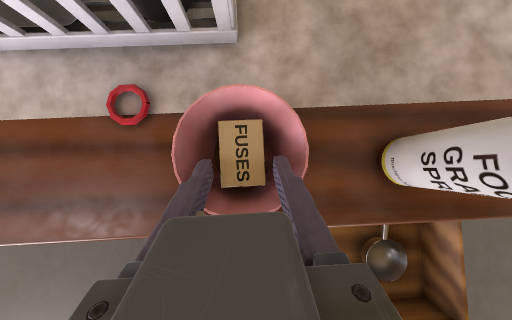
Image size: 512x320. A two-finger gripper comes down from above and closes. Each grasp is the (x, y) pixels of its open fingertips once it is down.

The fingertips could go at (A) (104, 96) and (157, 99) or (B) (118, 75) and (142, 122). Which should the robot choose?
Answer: A

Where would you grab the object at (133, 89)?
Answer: [[102, 105], [157, 106]]

